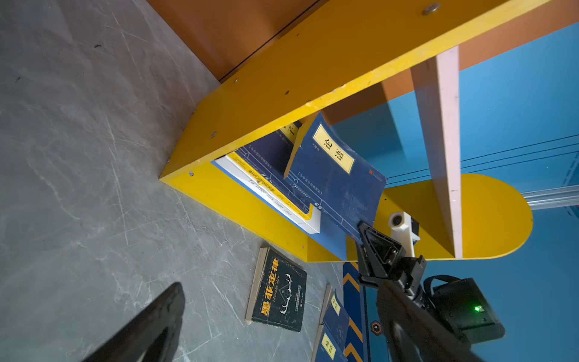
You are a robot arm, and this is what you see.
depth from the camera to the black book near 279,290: 20.2 in.
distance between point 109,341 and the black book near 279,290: 19.9 in.
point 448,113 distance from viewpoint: 7.0 in.
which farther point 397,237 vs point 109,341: Point 397,237.
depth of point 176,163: 13.1 in.
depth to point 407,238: 14.3 in.
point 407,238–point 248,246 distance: 13.1 in.
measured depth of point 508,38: 15.6 in.
